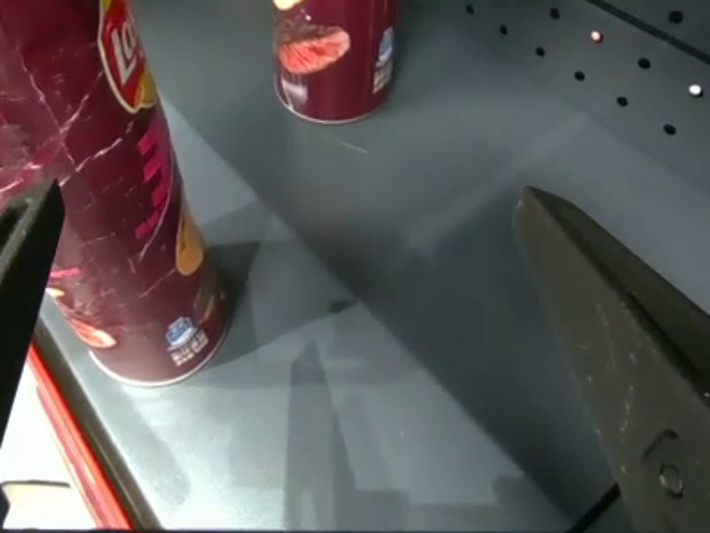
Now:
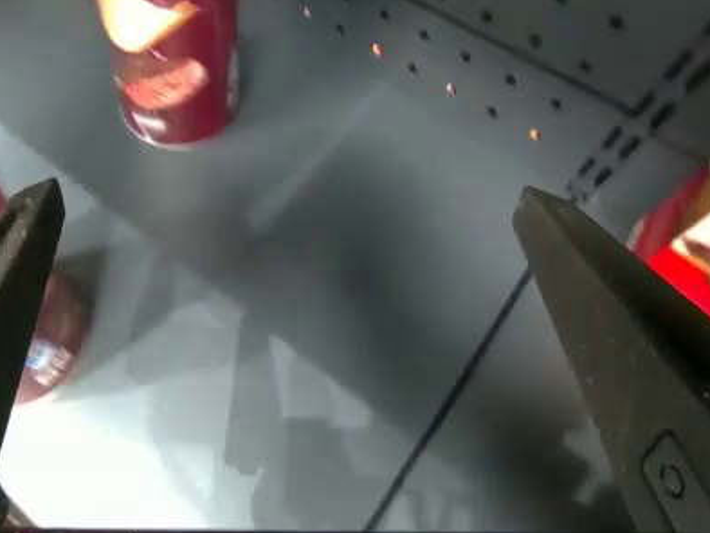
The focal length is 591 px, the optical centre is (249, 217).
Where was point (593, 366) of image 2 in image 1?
on the gripper
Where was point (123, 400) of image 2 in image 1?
[252, 397]
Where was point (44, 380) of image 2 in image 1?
[178, 361]
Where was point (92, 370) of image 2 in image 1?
[227, 360]
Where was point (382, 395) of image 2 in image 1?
[537, 457]
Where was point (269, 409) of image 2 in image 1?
[403, 442]
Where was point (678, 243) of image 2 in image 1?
out of view
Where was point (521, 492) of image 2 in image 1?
out of view
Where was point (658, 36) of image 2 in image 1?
out of view
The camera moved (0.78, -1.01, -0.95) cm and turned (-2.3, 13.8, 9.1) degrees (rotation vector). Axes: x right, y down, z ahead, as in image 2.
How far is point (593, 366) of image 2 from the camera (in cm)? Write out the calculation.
In image 1: it moves with the camera, so can't triangulate
Depth: about 9.2 cm
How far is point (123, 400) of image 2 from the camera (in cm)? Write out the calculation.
In image 1: (252, 397)
Lens distortion: small
Without the rotation = (252, 397) rotated by (2.3, -13.8, -9.1) degrees = (136, 384)
Disparity in y = 384 - 400 = -16 px
Pixels from centre = 384 - 217 = 167 px
Depth = (focal length * move down - pixels from centre * move ahead) / disparity = (591 * (-1.01) - 167 * (-0.95)) / (-16) = (-596.91 - (-158.65)) / (-16) = -438.26 / (-16) = 27.4 cm
